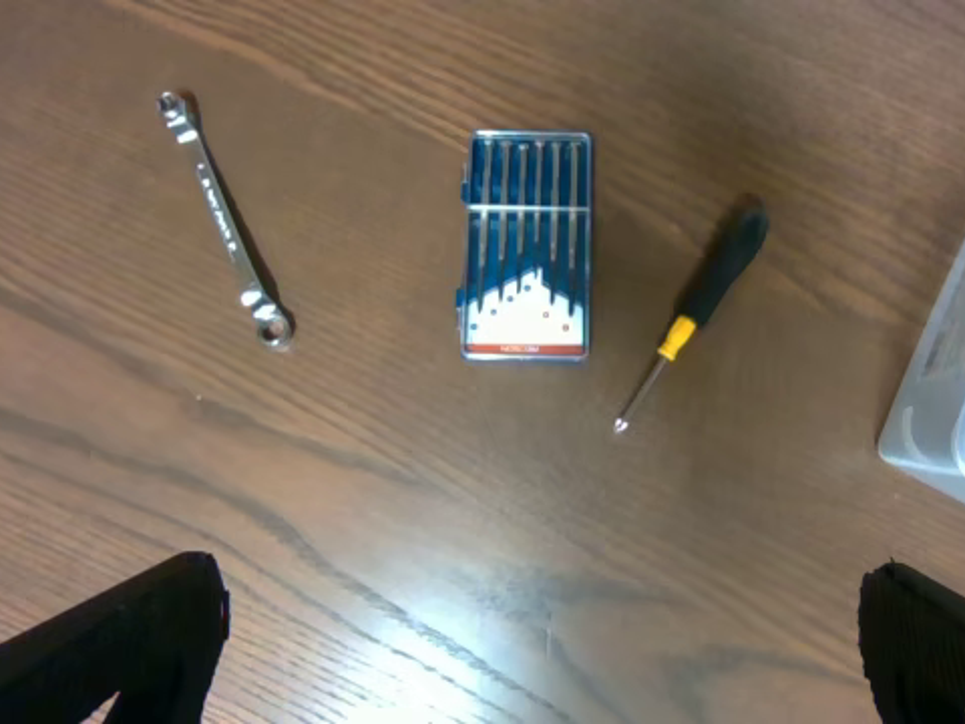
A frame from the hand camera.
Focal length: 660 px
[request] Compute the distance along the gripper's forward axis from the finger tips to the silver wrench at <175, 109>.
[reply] 34.0 cm.
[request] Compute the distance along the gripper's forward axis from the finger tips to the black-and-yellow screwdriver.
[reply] 29.5 cm.
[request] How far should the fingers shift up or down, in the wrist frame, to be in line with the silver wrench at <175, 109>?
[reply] Up by 3.8 cm.
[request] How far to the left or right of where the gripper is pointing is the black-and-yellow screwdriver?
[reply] Right by 10.9 cm.
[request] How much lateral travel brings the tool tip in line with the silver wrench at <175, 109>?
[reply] Left by 22.0 cm.
